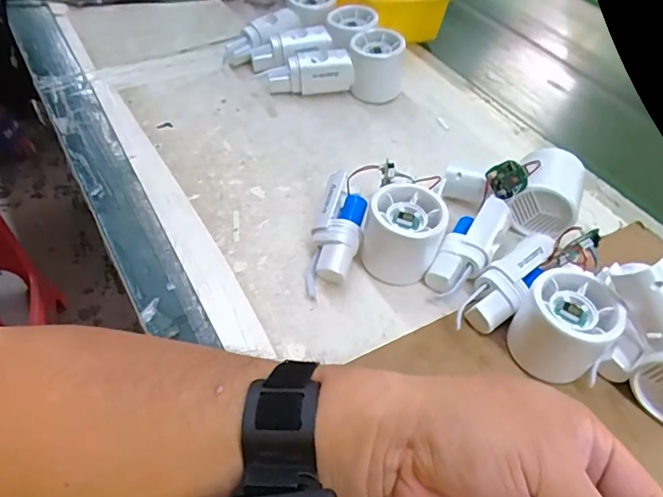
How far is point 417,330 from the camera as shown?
36.7 centimetres

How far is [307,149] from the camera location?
0.490 m

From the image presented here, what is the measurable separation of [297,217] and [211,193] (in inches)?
3.21

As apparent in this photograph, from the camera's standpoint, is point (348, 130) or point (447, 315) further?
point (348, 130)

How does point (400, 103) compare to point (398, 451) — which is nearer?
point (398, 451)

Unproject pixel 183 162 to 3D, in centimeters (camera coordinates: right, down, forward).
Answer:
(-13.7, -8.0, 46.9)

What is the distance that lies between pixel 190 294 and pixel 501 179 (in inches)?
10.35

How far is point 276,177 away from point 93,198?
0.157m

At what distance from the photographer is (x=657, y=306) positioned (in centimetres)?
30.8

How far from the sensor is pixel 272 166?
0.478 m

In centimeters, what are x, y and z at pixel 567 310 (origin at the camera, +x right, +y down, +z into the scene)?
(15.4, 4.0, 33.2)

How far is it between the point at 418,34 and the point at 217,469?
1.914ft

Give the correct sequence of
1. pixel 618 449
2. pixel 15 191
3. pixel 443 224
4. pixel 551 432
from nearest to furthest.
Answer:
pixel 551 432, pixel 618 449, pixel 443 224, pixel 15 191

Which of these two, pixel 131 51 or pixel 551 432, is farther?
pixel 131 51

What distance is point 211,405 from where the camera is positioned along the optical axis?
24.5 cm

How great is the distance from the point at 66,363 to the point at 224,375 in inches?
3.24

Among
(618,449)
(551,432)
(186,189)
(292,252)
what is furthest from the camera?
(186,189)

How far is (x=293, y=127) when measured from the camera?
1.674 ft

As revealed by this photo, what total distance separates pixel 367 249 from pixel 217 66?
325 mm

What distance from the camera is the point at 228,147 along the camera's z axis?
49.1 cm

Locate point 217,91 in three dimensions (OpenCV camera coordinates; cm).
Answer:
(-12.3, -17.1, 55.1)

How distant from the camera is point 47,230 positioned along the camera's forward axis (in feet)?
4.736

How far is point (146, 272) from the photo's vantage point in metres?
0.390
